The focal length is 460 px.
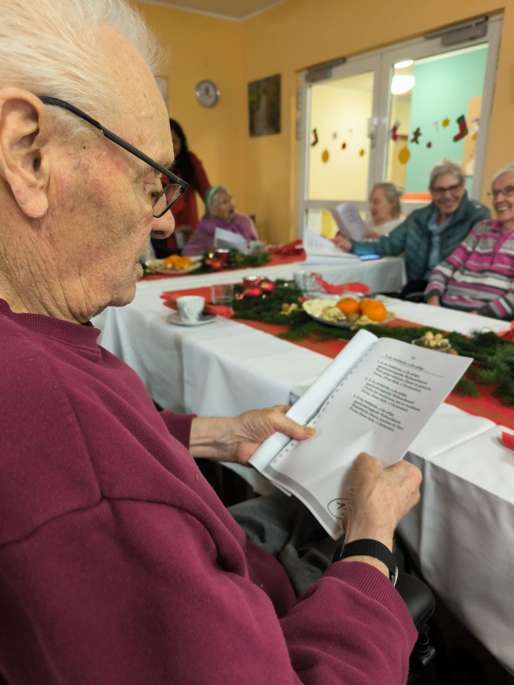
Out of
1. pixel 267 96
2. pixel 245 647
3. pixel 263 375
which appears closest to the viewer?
pixel 245 647

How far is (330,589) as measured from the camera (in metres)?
0.54

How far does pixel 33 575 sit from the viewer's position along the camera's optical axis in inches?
13.1

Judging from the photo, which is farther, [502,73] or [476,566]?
[502,73]

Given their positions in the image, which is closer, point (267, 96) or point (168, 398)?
point (168, 398)

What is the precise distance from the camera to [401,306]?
67.9 inches

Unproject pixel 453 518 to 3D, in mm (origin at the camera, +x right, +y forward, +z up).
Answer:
(316, 733, -283)

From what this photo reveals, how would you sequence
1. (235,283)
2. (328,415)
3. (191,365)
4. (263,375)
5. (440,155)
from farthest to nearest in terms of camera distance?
(440,155) > (235,283) > (191,365) > (263,375) > (328,415)

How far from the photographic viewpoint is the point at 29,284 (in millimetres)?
487

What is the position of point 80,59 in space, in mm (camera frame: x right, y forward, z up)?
(-176, 456, 283)

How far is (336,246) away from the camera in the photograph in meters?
2.99

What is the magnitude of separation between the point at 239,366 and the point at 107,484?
0.79 metres

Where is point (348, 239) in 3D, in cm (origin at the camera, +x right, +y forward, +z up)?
(65, 321, 73)

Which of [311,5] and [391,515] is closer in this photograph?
[391,515]

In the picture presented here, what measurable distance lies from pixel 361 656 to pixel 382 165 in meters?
4.54

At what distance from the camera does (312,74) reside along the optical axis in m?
4.71

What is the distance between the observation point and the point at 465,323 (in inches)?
59.8

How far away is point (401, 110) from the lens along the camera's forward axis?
4.20 meters

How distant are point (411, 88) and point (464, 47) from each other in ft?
2.12

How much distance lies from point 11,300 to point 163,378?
3.55 feet

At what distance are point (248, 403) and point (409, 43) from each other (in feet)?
13.2

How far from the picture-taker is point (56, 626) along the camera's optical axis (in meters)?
0.34

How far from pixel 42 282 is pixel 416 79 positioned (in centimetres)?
455
